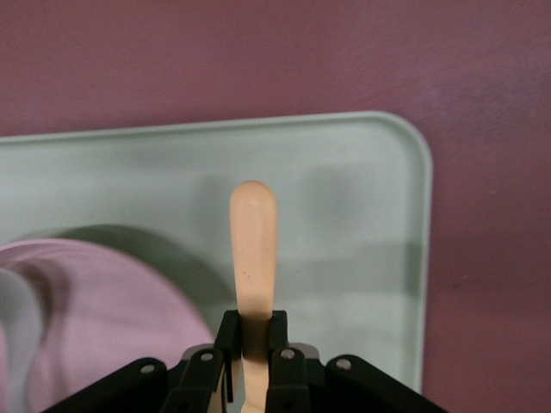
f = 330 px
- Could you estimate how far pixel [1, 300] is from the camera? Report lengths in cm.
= 21.3
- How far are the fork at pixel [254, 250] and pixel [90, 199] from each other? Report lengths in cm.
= 13.5
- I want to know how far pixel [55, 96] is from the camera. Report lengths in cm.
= 20.0
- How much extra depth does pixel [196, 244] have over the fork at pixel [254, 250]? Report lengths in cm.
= 7.8
